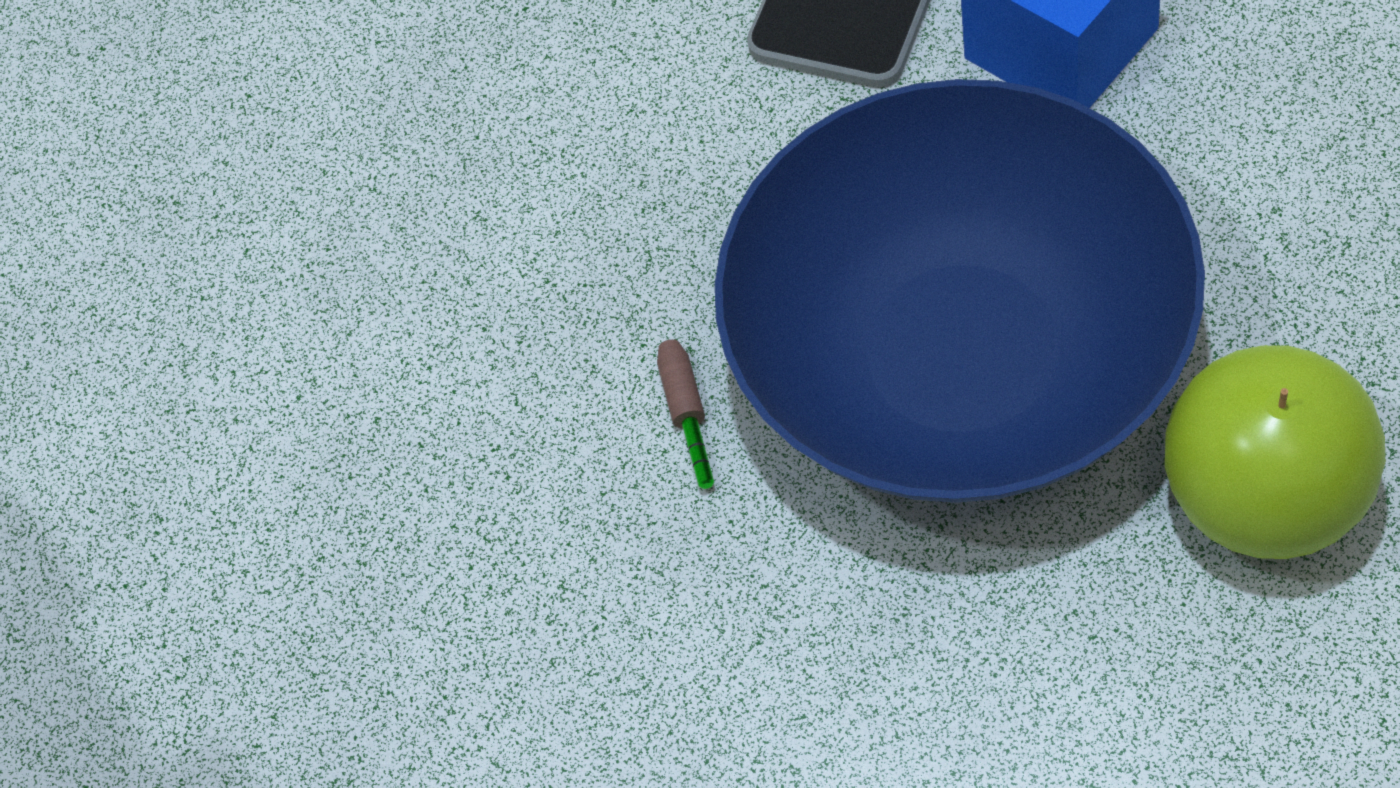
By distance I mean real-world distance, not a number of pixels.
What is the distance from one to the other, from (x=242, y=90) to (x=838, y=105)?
0.866ft

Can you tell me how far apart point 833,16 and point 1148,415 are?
25.4cm

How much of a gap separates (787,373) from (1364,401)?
0.698ft

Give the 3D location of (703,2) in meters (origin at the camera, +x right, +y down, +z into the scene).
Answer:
(0.002, -0.170, 0.986)

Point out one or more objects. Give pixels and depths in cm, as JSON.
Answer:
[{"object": "bowl", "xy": [959, 289], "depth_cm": 89.6}]

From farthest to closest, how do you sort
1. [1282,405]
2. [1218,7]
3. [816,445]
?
1. [1218,7]
2. [816,445]
3. [1282,405]

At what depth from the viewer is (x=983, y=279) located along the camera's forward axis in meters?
0.896

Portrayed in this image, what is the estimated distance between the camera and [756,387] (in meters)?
0.841

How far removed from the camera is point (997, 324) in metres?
0.886

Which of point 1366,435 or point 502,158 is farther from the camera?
point 502,158

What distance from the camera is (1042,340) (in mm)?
880

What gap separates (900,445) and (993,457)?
0.036 metres

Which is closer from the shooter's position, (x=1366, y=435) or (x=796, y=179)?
(x=1366, y=435)

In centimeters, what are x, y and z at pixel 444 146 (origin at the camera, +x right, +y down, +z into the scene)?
(-10.9, -10.6, 96.9)

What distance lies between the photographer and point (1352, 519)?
79.0 cm

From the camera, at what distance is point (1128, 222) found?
2.851ft

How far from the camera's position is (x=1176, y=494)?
0.810 meters

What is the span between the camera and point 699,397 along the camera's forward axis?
88.4 cm
